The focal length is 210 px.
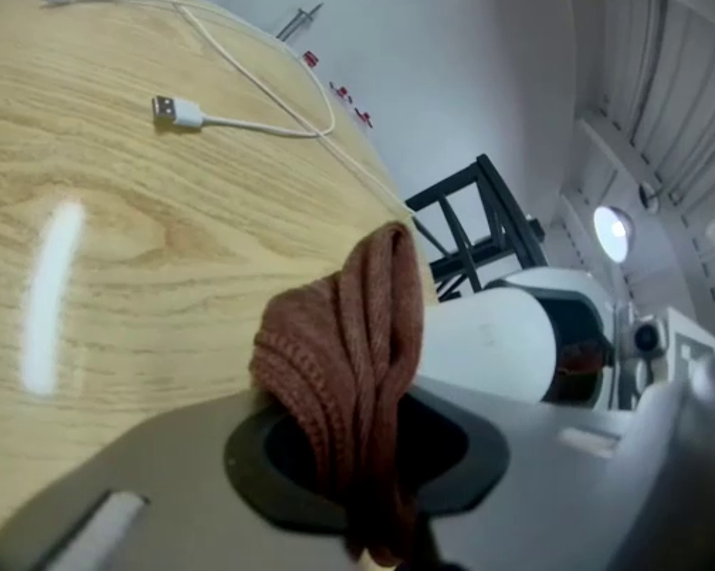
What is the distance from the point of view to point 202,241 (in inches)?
2.95

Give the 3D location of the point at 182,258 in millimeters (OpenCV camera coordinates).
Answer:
(-66, -9, 67)

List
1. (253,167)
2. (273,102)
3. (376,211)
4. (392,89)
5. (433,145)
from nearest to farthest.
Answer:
(253,167), (273,102), (376,211), (392,89), (433,145)

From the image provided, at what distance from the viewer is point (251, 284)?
0.089 m

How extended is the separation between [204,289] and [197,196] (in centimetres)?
4.3

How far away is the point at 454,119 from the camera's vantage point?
1.436 m

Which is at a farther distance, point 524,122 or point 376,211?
point 524,122

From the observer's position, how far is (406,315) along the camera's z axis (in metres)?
0.084

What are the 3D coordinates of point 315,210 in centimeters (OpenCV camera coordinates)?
(-2.9, -5.3, 14.3)

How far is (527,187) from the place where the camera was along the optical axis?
2263mm

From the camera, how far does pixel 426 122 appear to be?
1.467m

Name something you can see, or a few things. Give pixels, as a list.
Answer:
- cloth (351, 340)

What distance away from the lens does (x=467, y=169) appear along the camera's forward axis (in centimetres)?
65.8

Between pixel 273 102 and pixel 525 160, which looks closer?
pixel 273 102

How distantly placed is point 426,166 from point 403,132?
485 mm

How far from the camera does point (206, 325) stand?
0.223 feet

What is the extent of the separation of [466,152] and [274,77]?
2.262 metres

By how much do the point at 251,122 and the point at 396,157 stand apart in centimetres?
205.1
